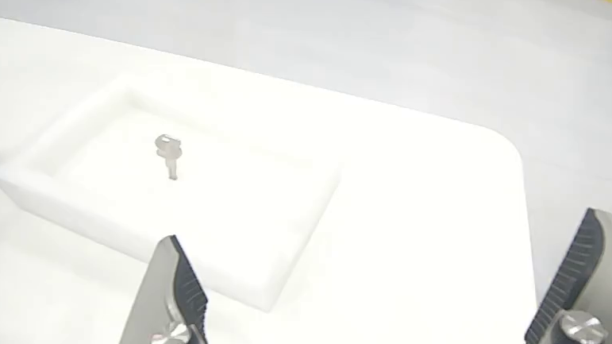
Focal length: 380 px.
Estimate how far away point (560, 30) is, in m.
2.254
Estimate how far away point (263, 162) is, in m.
0.381
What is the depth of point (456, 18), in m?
2.128
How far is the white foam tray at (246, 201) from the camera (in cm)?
34.6
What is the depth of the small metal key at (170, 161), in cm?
34.0
